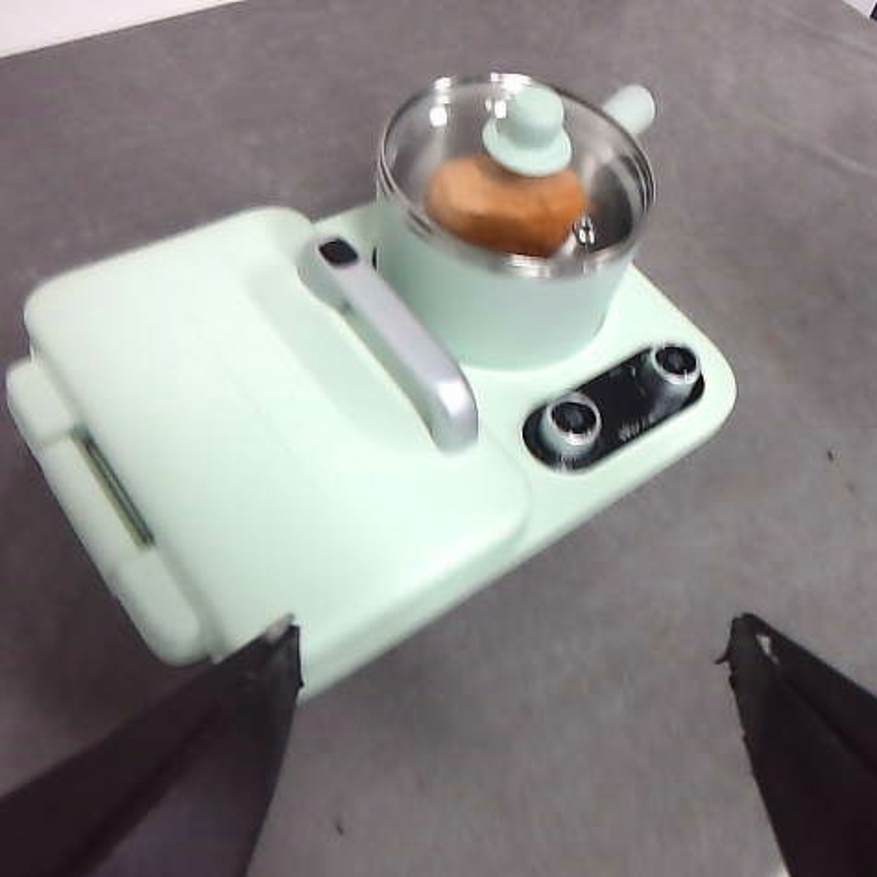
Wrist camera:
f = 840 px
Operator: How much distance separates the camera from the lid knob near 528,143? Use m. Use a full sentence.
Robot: From the viewpoint of this photo, the lid knob near 528,143 is 0.448m away.
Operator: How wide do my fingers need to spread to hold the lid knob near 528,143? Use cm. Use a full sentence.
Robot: A gripper closing on the lid knob near 528,143 needs an opening of about 4.4cm.
